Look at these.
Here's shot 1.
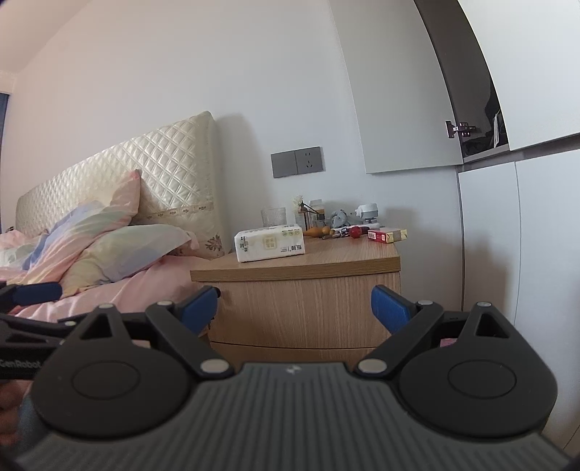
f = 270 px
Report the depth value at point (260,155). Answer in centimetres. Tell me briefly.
Roughly 93.5 cm from the viewpoint.

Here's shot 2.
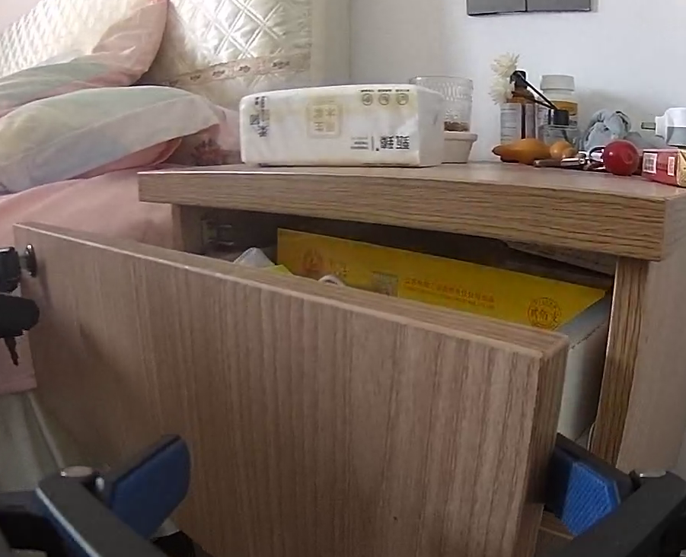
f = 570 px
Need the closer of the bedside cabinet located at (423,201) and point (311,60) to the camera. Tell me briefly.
It's the bedside cabinet located at (423,201).

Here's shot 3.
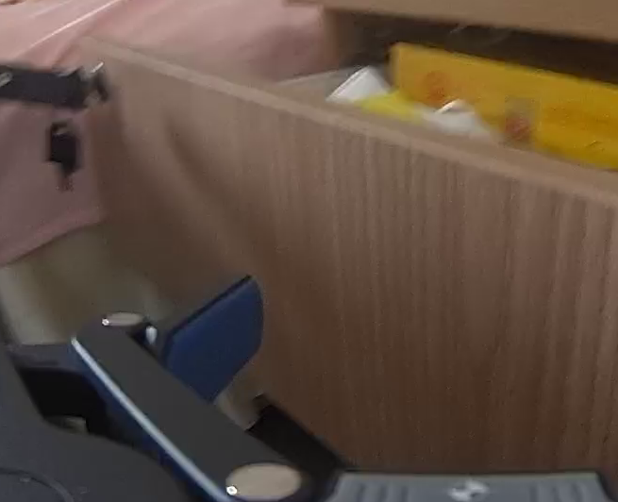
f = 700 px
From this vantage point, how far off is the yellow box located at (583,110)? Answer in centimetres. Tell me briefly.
About 38.0 cm from the camera.

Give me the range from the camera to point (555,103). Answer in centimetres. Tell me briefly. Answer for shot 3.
Roughly 39.3 cm.

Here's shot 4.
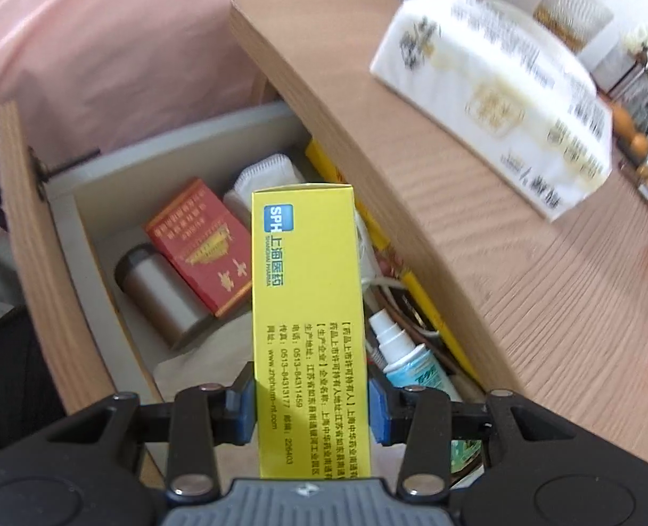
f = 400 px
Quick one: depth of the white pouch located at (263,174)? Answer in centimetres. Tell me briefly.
It's about 32.2 cm away.

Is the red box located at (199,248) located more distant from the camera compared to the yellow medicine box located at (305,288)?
yep

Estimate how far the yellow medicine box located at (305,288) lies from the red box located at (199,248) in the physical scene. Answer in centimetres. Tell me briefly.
The distance is about 20.3 cm.

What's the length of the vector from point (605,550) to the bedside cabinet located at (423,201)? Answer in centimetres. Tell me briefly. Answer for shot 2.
Looks like 21.9 cm.

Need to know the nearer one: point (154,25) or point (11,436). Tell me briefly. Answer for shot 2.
It looks like point (11,436) is nearer.

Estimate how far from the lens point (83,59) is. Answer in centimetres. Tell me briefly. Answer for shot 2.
77.9 cm or so.

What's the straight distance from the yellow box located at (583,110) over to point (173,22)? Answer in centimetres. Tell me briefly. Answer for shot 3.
~34.5 cm

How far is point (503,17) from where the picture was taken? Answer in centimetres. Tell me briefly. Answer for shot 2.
68.0 cm or so.

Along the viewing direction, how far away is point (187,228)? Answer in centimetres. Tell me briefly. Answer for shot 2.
47.4 cm, roughly.

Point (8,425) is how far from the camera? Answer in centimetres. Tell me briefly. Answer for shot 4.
It's roughly 25.6 cm from the lens.

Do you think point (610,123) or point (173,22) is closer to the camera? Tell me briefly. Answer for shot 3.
The nearer one is point (610,123).

